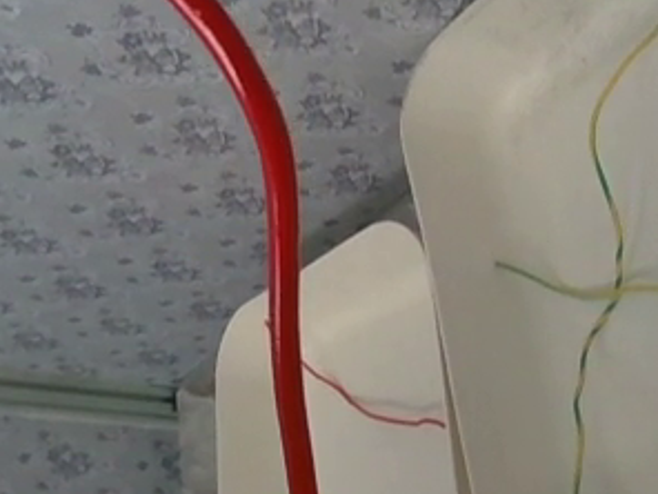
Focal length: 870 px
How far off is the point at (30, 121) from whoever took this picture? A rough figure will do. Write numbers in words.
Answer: five hundred fifty-six millimetres
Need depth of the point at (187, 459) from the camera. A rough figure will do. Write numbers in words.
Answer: eight hundred eighty millimetres
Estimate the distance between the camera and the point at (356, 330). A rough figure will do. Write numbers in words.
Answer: six hundred seventy-five millimetres
